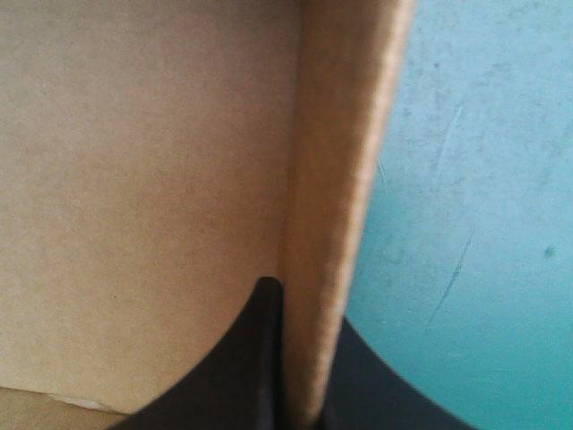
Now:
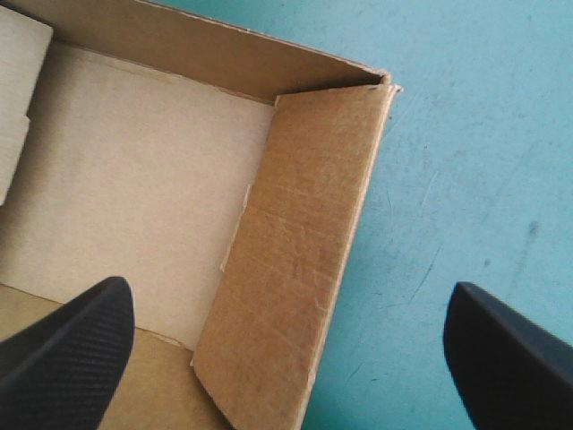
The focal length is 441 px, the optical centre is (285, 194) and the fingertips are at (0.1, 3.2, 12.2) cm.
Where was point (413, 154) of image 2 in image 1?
[416, 81]
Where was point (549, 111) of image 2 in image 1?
out of view
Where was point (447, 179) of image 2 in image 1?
[478, 119]
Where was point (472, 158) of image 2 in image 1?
[521, 74]
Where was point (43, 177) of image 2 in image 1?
out of view
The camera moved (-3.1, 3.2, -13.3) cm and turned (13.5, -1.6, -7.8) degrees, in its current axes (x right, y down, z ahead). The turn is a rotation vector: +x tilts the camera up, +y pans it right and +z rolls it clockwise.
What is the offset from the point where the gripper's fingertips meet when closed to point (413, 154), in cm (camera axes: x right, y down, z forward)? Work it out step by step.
In image 1: (416, 81)
Lens distortion: small
Corrected for the turn = (416, 81) rotated by (-13.5, 1.6, 7.8) degrees = (433, 206)
Shift in y = 206 - 154 = 52 px
Pixels from centre = 206 - 194 = 12 px
Depth = (focal length * move down - pixels from centre * move ahead) / shift = (441 * 3.2 - 12 * (-13.3)) / 52 = (1411.2 - (-159.6)) / 52 = 1570.8 / 52 = 30.2 cm
Right of the camera = (x - centre x) * depth / focal length = (413 - 285) * 30.2 / 441 = 8.8 cm
Down from the camera = (y - centre y) * depth / focal length = (154 - 194) * 30.2 / 441 = -2.7 cm
From the fingertips = (right, down, depth) - fingertips = (8.8, -2.7, 30.2) - (0.1, 3.2, 12.2) = (8.7, -5.9, 18.0) cm
Would closing now pinch that exact spot? no
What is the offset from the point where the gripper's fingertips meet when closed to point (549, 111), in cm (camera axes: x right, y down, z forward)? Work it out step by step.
In image 1: out of view, so can't triangulate
Estimated depth ≈ 30.3 cm
Right of the camera ≈ 17.9 cm
Down from the camera ≈ -5.6 cm
From the fingertips = (right, down, depth) - fingertips = (17.9, -5.6, 30.3) - (0.1, 3.2, 12.2) = (17.8, -8.8, 18.1) cm
Would closing now pinch that exact spot? no
